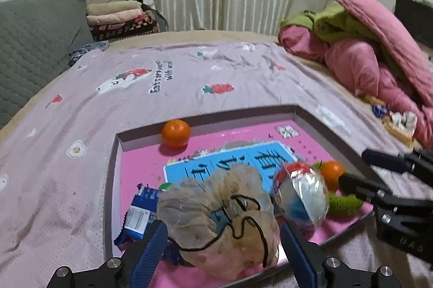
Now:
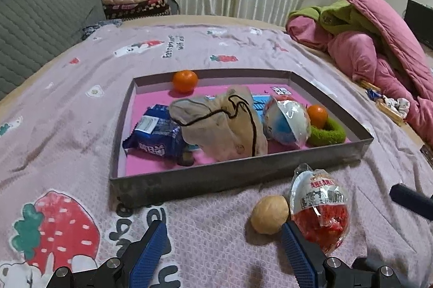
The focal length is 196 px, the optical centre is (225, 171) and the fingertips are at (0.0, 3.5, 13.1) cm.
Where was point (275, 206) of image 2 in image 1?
out of view
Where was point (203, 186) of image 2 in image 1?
out of view
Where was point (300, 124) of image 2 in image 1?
[319, 207]
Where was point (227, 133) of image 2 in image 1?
[233, 252]
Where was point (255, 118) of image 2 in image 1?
[268, 227]
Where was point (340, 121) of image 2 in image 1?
[355, 168]
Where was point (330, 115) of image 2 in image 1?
[346, 168]
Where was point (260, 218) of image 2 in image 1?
out of view
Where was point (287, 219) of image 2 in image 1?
out of view
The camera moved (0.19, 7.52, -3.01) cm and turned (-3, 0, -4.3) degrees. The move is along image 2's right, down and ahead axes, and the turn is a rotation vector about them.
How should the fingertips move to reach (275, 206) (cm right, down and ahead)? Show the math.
In image 1: out of view, so can't triangulate
Depth ≈ 14.3 cm
Right of the camera = (x - centre x) * depth / focal length = (275 - 225) * 14.3 / 196 = 3.6 cm
Down from the camera = (y - centre y) * depth / focal length = (206 - 171) * 14.3 / 196 = 2.6 cm
From the fingertips = (right, down, depth) - fingertips = (3.6, 2.6, 14.3) - (0.0, 3.5, 13.1) = (3.6, -0.9, 1.2) cm
Would the fingertips close on that exact spot? maybe
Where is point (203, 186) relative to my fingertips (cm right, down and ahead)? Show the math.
In image 1: out of view, so can't triangulate
Depth ≈ 16.1 cm
Right of the camera = (x - centre x) * depth / focal length = (203 - 225) * 16.1 / 196 = -1.8 cm
Down from the camera = (y - centre y) * depth / focal length = (186 - 171) * 16.1 / 196 = 1.2 cm
From the fingertips = (right, down, depth) - fingertips = (-1.8, 1.2, 16.1) - (0.0, 3.5, 13.1) = (-1.8, -2.3, 3.0) cm
Would the fingertips close on that exact spot? no
